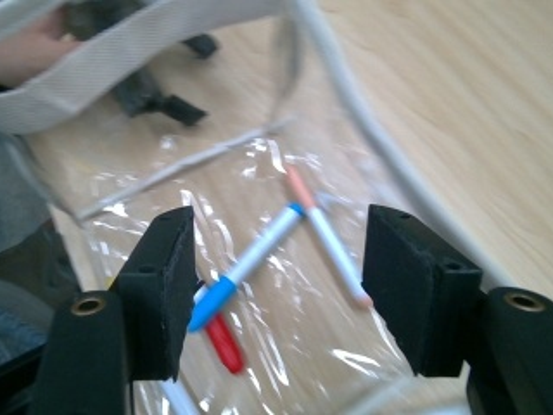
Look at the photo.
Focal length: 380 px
<question>Which one is more in the foreground, the point at column 381, row 192 or the blue-capped marker at column 251, row 263?</question>
<answer>blue-capped marker at column 251, row 263</answer>
<question>Is it more than 30 cm from the camera to the point at column 344, row 19? (yes/no)</question>
<answer>yes</answer>
<question>how far away is the point at column 223, row 296 from the blue-capped marker at column 251, row 263
Report lengths in centimetres. Just the number.</question>
<answer>3.5</answer>
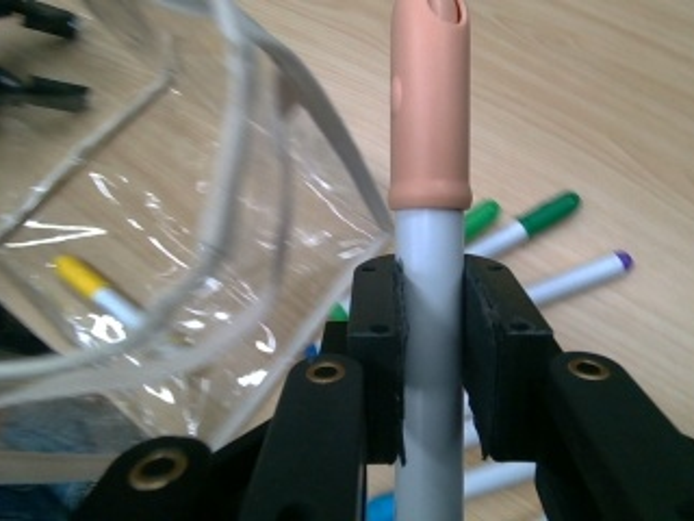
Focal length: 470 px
<question>Which one is more in the foreground, the peach cap at column 430, row 109 or the pouch at column 146, row 218?</question>
<answer>peach cap</answer>
<question>Is it more than 18 cm from the camera to the point at column 309, row 272? (yes/no)</question>
<answer>yes</answer>
<question>how far away is the point at column 549, row 370 from the peach cap at column 430, row 109
Report lengths in centimetres. Just the number.</question>
<answer>5.5</answer>
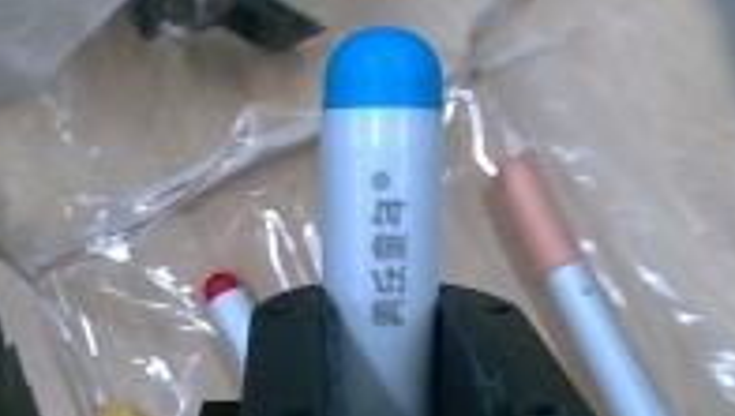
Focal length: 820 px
<question>Which one is more in the foreground, the point at column 245, row 46 or the blue marker at column 380, row 200?</question>
<answer>blue marker at column 380, row 200</answer>
<question>Is it more than 80 cm from the camera to the point at column 733, row 106? (yes/no)</question>
<answer>no</answer>
<question>how far away is the blue marker at column 380, row 200 from the point at column 208, row 140
Report lengths in centimetres. Just the number.</question>
<answer>23.7</answer>
